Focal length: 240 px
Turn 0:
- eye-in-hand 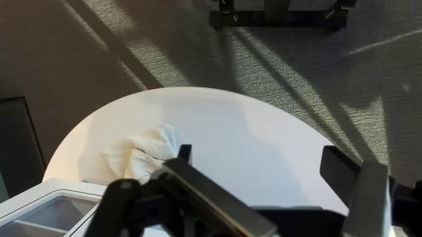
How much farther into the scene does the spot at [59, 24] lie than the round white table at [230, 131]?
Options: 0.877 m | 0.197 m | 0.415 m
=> 0.877 m
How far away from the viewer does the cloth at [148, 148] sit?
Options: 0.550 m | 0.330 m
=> 0.550 m
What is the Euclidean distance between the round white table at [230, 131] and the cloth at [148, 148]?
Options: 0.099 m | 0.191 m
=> 0.191 m
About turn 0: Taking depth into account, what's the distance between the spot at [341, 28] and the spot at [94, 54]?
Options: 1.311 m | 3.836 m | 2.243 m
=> 1.311 m
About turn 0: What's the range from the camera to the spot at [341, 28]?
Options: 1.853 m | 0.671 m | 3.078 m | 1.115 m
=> 1.115 m
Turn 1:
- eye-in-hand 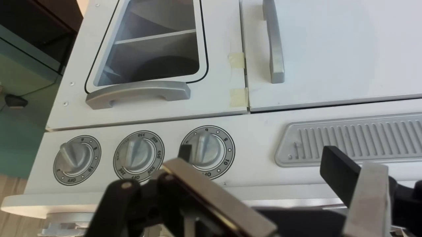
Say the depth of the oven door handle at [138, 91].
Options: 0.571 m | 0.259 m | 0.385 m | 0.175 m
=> 0.259 m
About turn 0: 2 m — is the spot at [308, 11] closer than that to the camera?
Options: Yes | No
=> Yes
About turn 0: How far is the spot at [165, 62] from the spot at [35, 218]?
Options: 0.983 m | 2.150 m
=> 0.983 m
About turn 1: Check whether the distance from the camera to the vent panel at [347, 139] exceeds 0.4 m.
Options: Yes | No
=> No
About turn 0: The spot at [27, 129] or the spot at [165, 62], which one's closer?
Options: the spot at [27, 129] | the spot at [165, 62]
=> the spot at [165, 62]
